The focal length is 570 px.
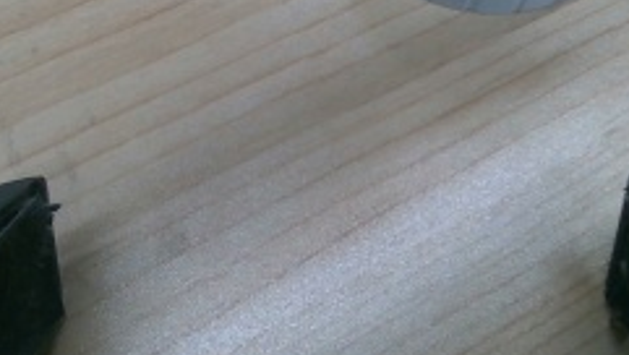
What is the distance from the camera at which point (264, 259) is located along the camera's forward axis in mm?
99

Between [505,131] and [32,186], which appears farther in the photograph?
[505,131]

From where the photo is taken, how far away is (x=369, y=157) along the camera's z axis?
0.357ft

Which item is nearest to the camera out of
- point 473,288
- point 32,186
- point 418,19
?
point 32,186

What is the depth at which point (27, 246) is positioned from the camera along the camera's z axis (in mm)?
74

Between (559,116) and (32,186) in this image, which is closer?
(32,186)

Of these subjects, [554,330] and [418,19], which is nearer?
[554,330]

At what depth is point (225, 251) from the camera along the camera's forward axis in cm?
9.9

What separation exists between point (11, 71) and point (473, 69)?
9.6 cm

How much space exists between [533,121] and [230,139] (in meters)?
0.059

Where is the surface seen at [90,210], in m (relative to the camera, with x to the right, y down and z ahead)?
(-0.041, 0.006, 0.101)

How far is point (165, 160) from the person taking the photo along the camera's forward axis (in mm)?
106

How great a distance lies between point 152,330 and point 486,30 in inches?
3.58

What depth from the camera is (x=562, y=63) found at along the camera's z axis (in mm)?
121

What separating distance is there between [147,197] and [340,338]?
0.139 ft

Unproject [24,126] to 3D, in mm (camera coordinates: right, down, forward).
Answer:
(-57, -10, 107)

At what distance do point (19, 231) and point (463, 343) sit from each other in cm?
7.0

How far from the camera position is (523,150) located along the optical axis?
0.111 metres

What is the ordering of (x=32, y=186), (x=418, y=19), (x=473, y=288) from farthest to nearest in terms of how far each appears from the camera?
(x=418, y=19)
(x=473, y=288)
(x=32, y=186)

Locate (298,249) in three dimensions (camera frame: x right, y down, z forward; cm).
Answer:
(-0.3, 1.3, 10.0)

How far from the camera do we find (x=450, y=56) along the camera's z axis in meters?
0.120

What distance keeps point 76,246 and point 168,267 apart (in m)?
0.017

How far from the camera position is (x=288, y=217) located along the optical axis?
0.336 feet
